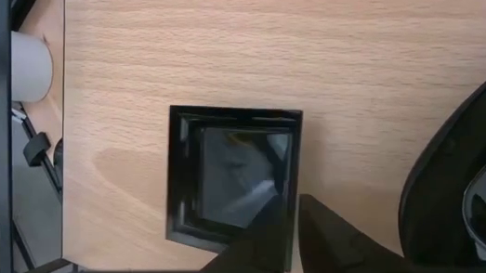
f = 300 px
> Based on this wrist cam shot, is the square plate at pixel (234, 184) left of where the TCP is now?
Yes
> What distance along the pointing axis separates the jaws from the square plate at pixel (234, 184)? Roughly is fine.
2cm
